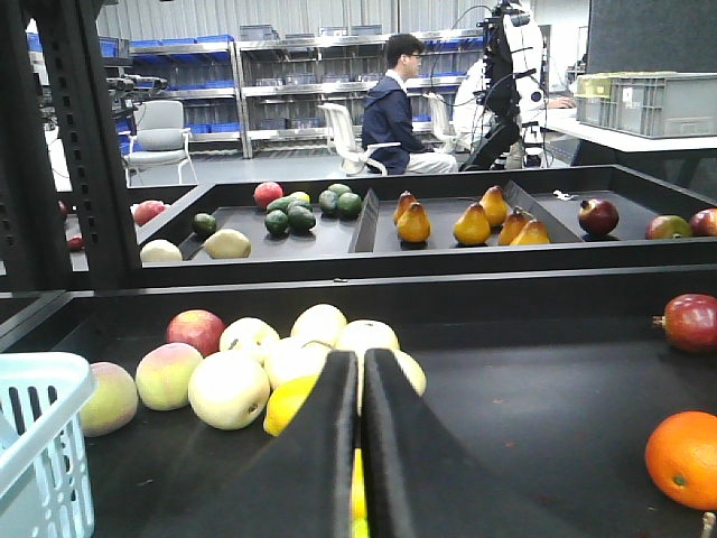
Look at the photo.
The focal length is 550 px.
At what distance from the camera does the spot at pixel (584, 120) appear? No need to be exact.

261 cm

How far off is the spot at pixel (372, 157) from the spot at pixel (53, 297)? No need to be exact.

253 cm

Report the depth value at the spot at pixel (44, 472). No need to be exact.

39 cm

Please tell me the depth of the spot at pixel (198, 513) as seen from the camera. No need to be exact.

6 cm

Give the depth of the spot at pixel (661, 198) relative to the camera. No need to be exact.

131 cm

